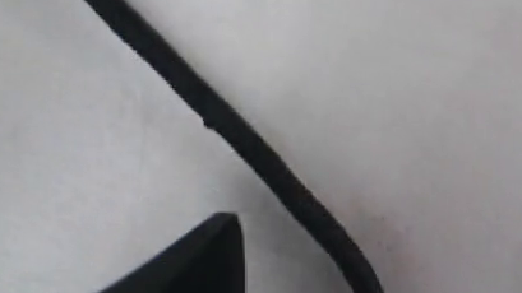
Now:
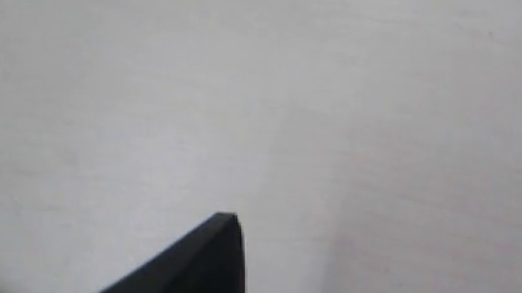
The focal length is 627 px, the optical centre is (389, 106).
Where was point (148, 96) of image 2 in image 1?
out of view
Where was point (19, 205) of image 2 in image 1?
out of view
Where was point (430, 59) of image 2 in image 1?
out of view
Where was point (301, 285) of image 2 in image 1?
out of view
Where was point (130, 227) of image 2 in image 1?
[377, 31]
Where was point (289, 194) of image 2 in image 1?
out of view
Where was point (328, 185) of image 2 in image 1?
out of view
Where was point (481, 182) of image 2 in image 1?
out of view
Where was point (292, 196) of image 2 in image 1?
out of view
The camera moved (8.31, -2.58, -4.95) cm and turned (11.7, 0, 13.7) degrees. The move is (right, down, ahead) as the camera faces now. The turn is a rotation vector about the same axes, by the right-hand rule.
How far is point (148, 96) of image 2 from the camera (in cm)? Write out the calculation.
In image 1: out of view, so can't triangulate
Depth ≈ 22.5 cm
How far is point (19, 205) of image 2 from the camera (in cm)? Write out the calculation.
In image 1: out of view, so can't triangulate
Depth ≈ 21.0 cm
